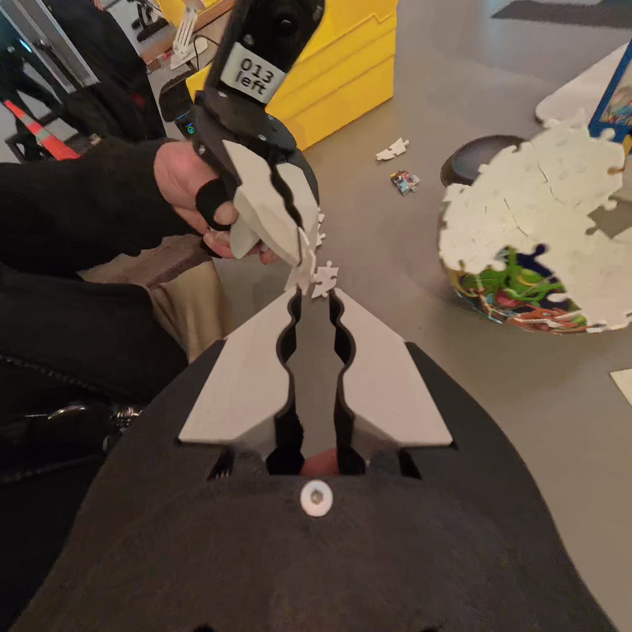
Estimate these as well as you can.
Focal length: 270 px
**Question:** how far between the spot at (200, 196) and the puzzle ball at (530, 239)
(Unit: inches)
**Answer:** 8.4 inches.

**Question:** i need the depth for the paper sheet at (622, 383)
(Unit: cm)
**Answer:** 16.6 centimeters.

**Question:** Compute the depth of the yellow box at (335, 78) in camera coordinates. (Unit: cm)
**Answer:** 35.7 centimeters.

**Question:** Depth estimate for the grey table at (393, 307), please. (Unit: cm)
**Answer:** 24.2 centimeters.

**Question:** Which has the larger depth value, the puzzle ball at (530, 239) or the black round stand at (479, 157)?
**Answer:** The black round stand.

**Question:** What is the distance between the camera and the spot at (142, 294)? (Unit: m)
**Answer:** 0.298 meters.

